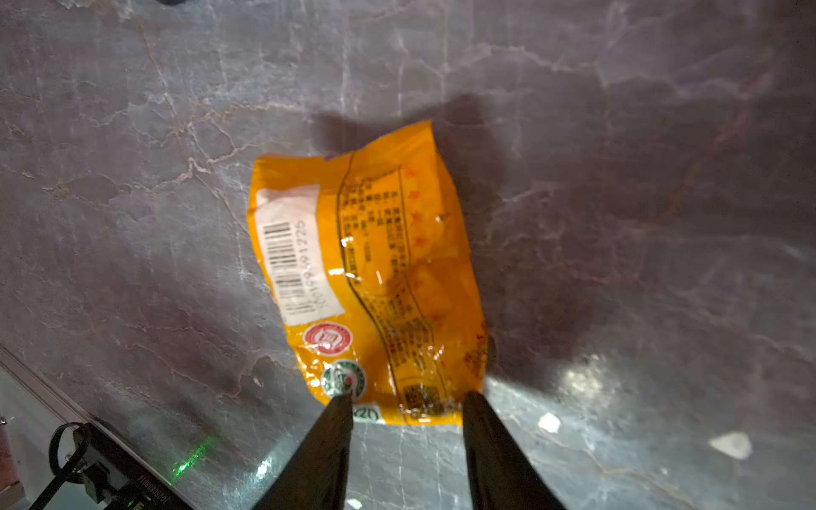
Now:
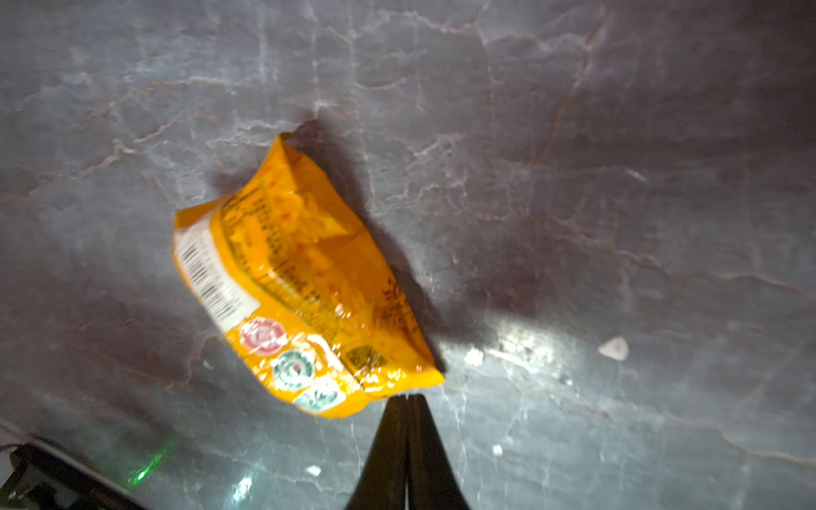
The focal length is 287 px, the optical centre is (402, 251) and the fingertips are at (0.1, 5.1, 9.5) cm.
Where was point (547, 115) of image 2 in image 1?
[676, 171]
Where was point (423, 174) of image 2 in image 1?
[511, 221]
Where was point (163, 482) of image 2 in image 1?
[205, 483]
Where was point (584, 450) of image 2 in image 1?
out of view
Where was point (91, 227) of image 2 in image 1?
[161, 237]
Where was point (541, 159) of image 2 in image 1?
[661, 220]
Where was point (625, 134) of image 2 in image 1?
[782, 201]
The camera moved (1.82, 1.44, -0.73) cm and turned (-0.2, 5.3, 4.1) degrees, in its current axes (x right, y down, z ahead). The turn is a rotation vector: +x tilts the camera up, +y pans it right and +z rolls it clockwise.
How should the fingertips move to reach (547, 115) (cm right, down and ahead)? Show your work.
Match in image 1: (676, 171)
Lens distortion: small
Without the rotation = (676, 171) rotated by (0.2, -5.3, -4.1) degrees = (624, 159)
Parallax in x = 624 − 547 = 77 px
Pixels from centre = 624 − 402 = 222 px
Depth = (focal length × move right − pixels from centre × move ahead) / parallax = (287 × 1.82 − 222 × (-0.73)) / 77 = (522.34 − (-162.06)) / 77 = 684.4 / 77 = 8.9 cm
Right of the camera ≈ 4.5 cm
Down from the camera ≈ -3.9 cm
From the fingertips = (right, down, depth) − fingertips = (4.5, -3.9, 8.9) − (0.1, 5.1, 9.5) = (4.4, -9.0, -0.6) cm
If I closed now, would that point be between the fingertips? no
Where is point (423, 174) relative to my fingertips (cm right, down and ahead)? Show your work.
Match in image 1: (511, 221)
Lens distortion: small
Without the rotation = (511, 221) rotated by (0.2, -5.3, -4.1) degrees = (479, 214)
Parallax in x = 479 − 423 = 56 px
Pixels from centre = 479 − 402 = 77 px
Depth = (focal length × move right − pixels from centre × move ahead) / parallax = (287 × 1.82 − 77 × (-0.73)) / 56 = (522.34 − (-56.21)) / 56 = 578.55 / 56 = 10.3 cm
Right of the camera ≈ 0.7 cm
Down from the camera ≈ -2.6 cm
From the fingertips = (right, down, depth) − fingertips = (0.7, -2.6, 10.3) − (0.1, 5.1, 9.5) = (0.6, -7.7, 0.8) cm
If I closed now, would that point be between the fingertips? no
